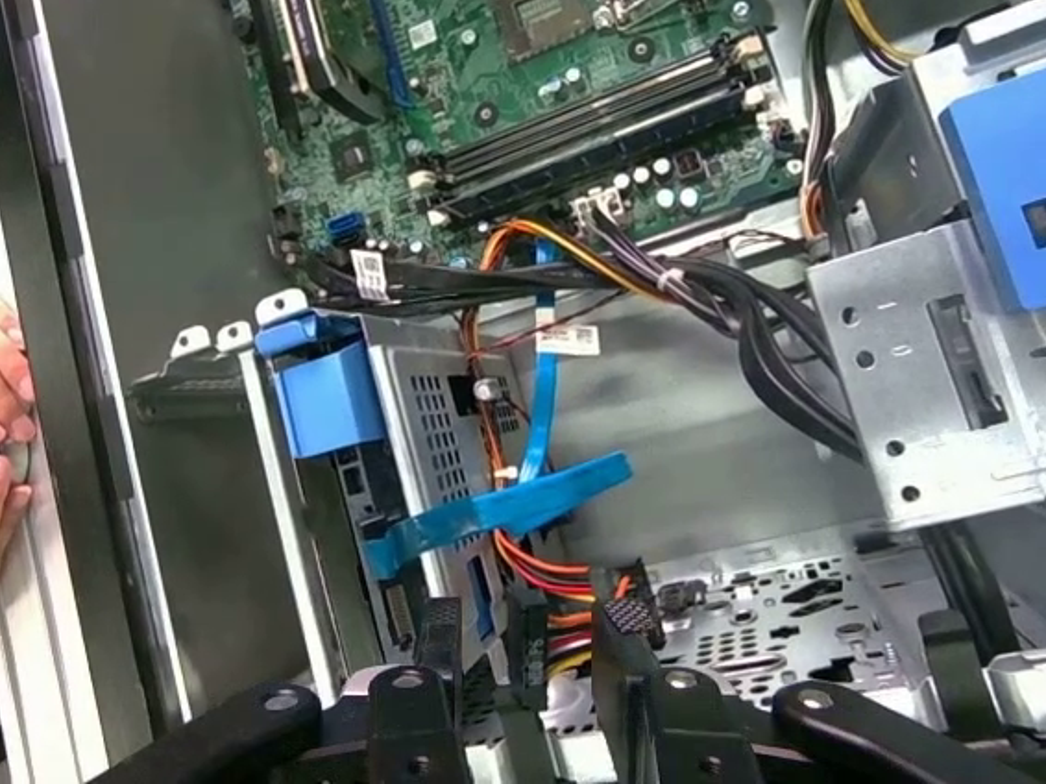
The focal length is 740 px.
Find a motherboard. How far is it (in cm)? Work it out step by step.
Position in the image: (470, 63)
Edges: (254, 93), (767, 15)
Size in the image = √((767 - 254)² + (93 - 15)²) = 519 px
True size ≈ 25.7 cm
Distance from the camera = focal length × true size / size in the image = 740 × 25.7 / 519 = 36.6 cm
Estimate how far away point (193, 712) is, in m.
0.211
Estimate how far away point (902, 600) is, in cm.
21.4
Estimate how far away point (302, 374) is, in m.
0.211
